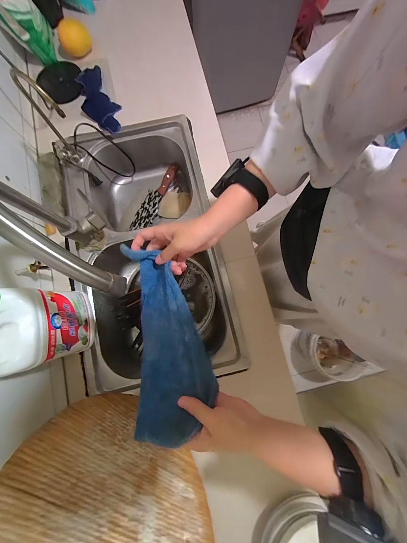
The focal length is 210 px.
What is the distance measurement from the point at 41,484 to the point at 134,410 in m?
0.18

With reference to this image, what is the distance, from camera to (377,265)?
0.28 meters

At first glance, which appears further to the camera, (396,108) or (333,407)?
(333,407)

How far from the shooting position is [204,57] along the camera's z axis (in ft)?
3.75

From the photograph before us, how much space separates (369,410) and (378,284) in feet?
3.13

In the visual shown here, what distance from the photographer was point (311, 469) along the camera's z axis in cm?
24.4

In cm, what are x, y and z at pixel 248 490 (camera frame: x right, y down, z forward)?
(10.2, 49.7, 48.2)

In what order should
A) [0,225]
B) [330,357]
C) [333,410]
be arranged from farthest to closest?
[330,357] → [333,410] → [0,225]

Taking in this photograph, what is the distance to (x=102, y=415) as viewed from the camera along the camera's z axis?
1.271 feet

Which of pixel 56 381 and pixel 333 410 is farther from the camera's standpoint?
pixel 333 410

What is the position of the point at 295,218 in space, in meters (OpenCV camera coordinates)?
(0.172, -0.099, 0.397)

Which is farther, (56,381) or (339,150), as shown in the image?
(56,381)

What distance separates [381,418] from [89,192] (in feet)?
4.49

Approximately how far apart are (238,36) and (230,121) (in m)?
0.37

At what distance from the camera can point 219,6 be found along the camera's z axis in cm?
89.6

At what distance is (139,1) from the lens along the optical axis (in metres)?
0.71

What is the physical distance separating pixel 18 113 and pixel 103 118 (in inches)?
8.25

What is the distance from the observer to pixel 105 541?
292 millimetres

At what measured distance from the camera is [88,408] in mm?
376

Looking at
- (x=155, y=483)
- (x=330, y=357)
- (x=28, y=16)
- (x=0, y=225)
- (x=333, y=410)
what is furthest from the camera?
(x=330, y=357)

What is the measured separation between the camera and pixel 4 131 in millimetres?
529

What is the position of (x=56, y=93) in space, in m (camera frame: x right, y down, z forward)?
(-0.466, -0.563, 0.671)

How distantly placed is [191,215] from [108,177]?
34.4 centimetres
